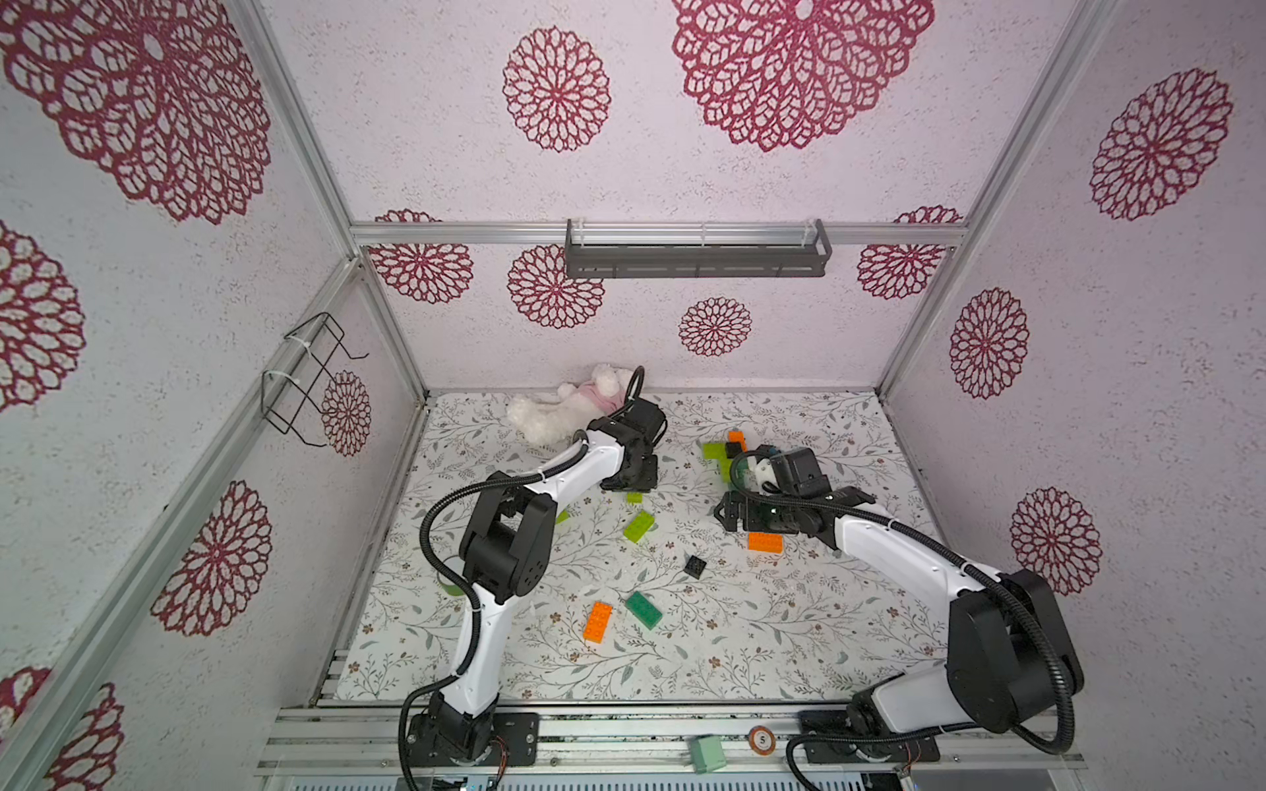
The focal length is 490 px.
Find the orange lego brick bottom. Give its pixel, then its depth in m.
(595, 627), 0.856 m
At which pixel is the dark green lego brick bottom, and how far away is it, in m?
(647, 614), 0.871 m
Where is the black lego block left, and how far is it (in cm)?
(695, 567), 92.2 cm
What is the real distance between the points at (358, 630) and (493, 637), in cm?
42.2
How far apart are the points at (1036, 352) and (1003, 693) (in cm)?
64.7
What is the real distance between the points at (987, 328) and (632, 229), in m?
0.70
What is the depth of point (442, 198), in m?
0.91
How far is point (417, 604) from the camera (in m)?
0.90
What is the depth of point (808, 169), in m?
0.87
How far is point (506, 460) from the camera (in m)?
1.11
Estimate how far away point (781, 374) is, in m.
1.26
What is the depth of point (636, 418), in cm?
81.4
